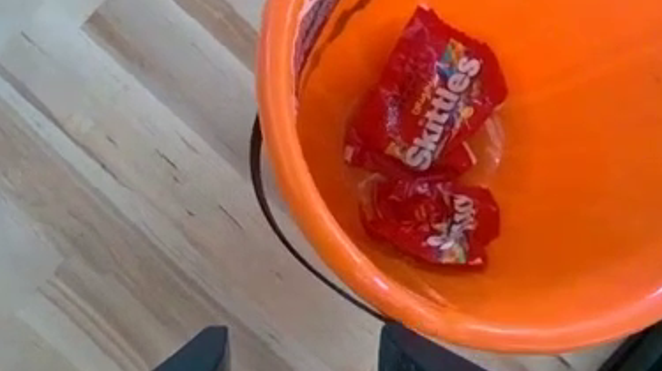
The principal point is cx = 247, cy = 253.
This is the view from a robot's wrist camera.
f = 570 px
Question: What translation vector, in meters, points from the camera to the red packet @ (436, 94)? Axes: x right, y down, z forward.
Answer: (0.086, -0.076, 0.277)

